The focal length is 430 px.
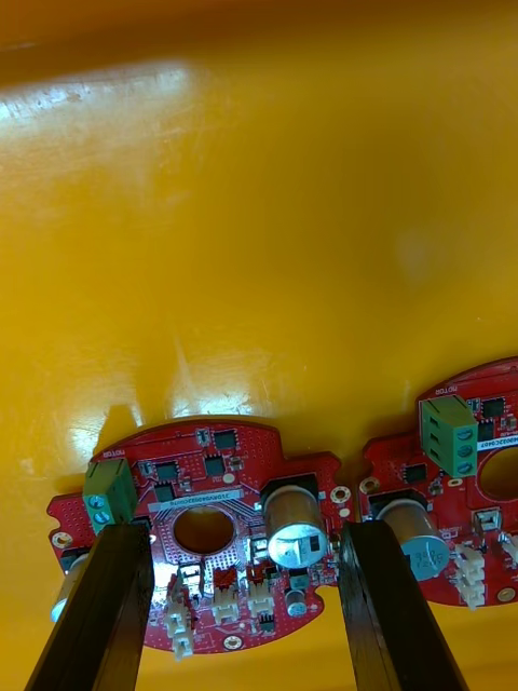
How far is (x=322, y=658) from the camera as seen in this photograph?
18.3 cm

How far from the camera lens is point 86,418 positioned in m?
0.11

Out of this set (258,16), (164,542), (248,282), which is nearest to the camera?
(258,16)

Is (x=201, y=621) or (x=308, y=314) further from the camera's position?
(x=201, y=621)

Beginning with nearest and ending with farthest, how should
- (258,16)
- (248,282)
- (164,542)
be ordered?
1. (258,16)
2. (248,282)
3. (164,542)

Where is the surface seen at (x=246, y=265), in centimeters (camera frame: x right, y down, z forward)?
(0.0, -1.6, 9.6)

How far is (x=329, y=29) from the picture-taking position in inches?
2.97

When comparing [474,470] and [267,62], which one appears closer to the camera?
[267,62]

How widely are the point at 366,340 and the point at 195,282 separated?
0.04 meters

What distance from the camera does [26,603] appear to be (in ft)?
0.49

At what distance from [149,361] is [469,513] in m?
0.11

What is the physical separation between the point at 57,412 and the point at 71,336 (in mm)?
24

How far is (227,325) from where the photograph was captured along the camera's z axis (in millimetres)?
103

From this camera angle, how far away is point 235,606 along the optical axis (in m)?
0.13

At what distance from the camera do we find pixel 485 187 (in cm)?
9.0

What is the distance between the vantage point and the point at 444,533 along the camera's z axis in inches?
5.14

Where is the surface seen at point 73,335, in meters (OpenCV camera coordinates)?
(-0.042, 0.000, 0.101)

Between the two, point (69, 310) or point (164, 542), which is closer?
point (69, 310)

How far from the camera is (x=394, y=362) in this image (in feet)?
0.36

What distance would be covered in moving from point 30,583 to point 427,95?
0.18 m

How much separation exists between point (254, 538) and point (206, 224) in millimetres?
95

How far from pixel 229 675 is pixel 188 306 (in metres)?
0.18

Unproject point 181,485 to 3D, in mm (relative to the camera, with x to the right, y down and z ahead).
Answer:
(-19, 43, 121)
